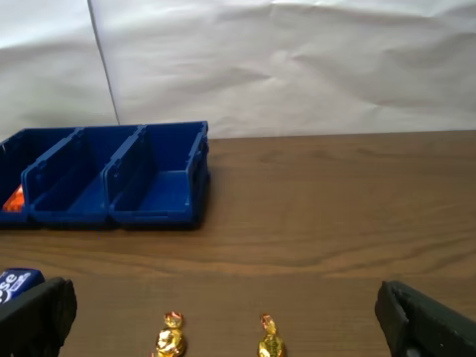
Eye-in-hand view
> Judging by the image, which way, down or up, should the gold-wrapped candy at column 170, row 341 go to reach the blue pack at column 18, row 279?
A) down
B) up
B
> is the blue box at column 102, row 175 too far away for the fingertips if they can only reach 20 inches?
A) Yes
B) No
B
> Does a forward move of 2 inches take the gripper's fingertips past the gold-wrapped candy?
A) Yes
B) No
B
